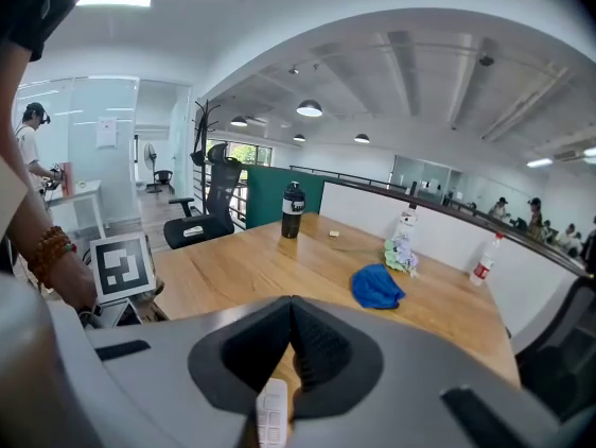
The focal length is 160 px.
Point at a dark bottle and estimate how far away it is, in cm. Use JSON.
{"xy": [294, 195], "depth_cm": 55.9}
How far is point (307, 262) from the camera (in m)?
0.494
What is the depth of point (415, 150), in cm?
405.8
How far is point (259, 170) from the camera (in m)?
1.200
